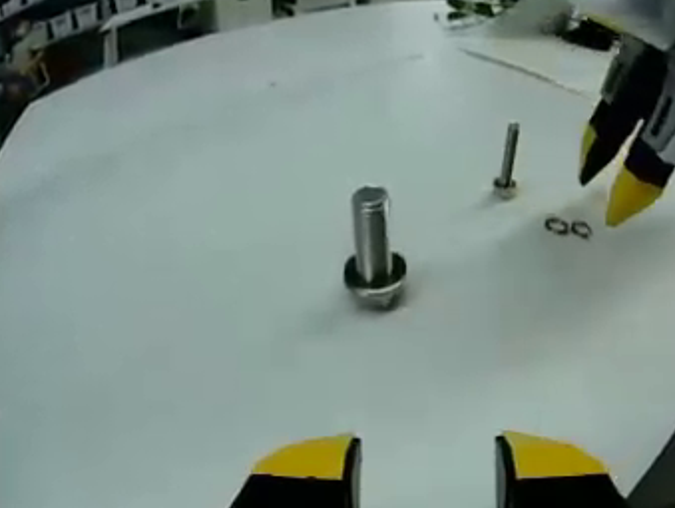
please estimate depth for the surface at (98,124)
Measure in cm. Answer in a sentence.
The range from the camera to the surface at (98,124) is 56.0 cm.
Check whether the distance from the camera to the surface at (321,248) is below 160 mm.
no
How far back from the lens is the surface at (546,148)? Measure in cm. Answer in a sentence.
From the lens, the surface at (546,148) is about 36.9 cm away.
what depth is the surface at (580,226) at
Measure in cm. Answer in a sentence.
The surface at (580,226) is at a depth of 27.7 cm.
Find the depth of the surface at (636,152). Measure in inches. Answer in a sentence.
The distance between the lens and the surface at (636,152) is 8.2 in.
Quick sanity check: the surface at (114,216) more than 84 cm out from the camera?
no
